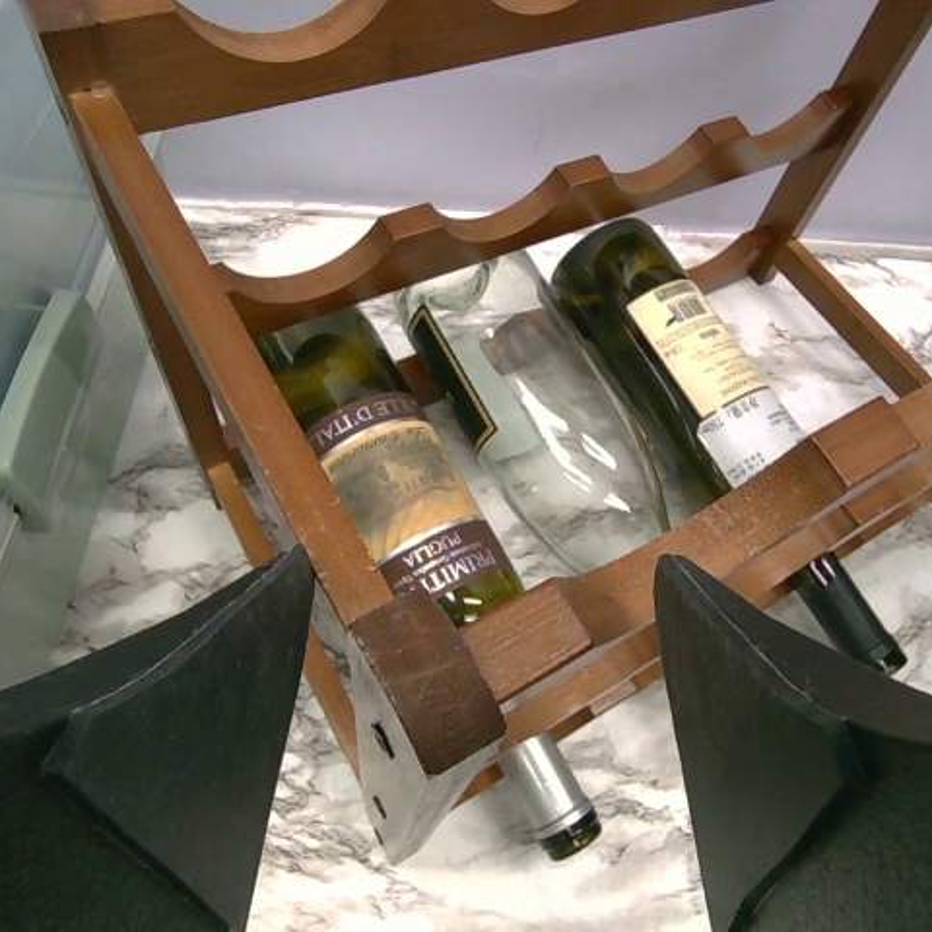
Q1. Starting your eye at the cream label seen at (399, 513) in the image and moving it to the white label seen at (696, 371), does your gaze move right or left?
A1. right

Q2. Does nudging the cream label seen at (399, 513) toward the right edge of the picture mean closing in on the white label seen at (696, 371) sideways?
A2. yes

